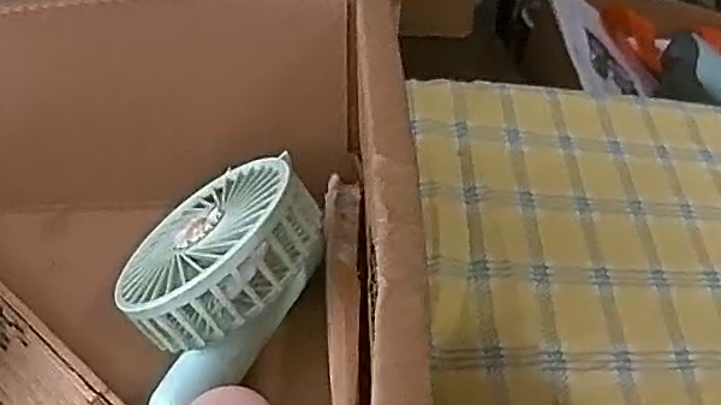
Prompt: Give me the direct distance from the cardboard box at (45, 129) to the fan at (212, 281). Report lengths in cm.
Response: 13.0 cm

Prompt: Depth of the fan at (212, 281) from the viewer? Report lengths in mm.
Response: 242 mm

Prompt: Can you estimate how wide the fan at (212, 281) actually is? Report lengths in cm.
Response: 7.6 cm

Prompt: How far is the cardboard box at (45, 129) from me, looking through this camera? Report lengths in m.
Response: 0.299 m

